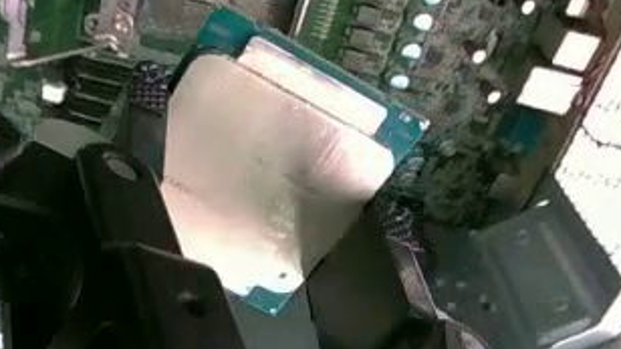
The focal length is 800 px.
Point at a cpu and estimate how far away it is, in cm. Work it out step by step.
Location: (277, 156)
Opposite edges: (168, 106), (351, 222)
Apparent size = sqrt((351 - 168)**2 + (222 - 106)**2) = 217 px
Real size ~ 3.9 cm
Depth = focal length * real size / apparent size = 800 * 3.9 / 217 = 14.4 cm
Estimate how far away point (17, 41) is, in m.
0.31
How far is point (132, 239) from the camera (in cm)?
9.6
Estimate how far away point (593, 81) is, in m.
0.33
